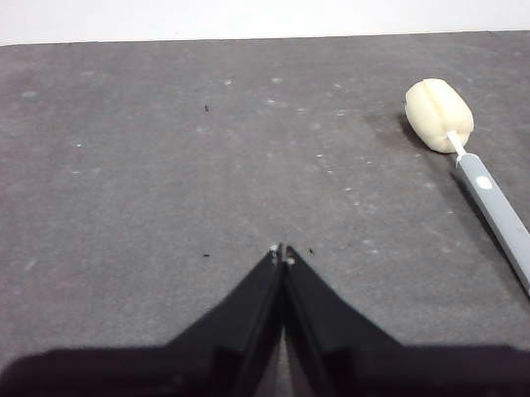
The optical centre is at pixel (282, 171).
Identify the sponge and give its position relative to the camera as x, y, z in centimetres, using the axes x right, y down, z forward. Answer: [14.3, -5.6, 41.2]
